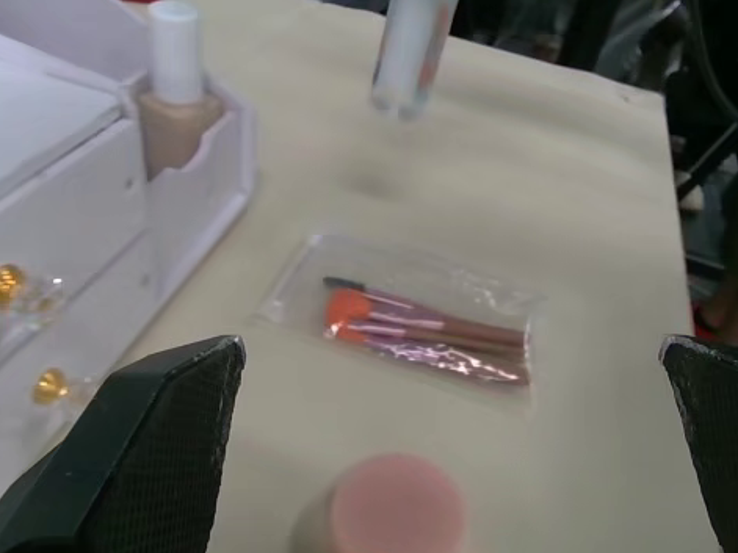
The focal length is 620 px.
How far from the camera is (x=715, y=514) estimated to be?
8.2cm

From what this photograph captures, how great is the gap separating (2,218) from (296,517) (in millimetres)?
157

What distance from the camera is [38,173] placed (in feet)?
0.723

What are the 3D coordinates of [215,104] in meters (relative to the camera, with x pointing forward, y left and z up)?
(0.352, 0.085, 0.096)

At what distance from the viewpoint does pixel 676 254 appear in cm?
44.7

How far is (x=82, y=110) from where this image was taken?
0.796 feet

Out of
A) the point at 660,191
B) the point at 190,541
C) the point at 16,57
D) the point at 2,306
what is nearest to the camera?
the point at 190,541

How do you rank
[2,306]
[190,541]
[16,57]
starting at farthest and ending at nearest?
[16,57], [2,306], [190,541]

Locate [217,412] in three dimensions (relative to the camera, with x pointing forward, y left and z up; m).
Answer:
(0.088, 0.022, -0.019)

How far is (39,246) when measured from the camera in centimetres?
20.3

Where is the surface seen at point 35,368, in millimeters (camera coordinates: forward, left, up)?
(213, 114, -32)

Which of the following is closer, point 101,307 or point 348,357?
point 101,307

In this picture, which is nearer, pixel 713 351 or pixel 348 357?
pixel 713 351

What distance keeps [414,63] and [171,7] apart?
142 millimetres

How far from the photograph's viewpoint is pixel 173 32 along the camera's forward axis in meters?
0.308

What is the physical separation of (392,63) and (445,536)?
0.276 meters

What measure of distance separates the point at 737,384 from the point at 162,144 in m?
0.302

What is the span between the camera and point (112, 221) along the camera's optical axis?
0.238 meters

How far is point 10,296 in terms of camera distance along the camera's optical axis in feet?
0.637

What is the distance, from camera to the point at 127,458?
0.204 feet

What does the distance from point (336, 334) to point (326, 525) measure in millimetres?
111

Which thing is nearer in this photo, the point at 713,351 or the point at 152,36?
the point at 713,351

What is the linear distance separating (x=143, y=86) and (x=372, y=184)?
182mm
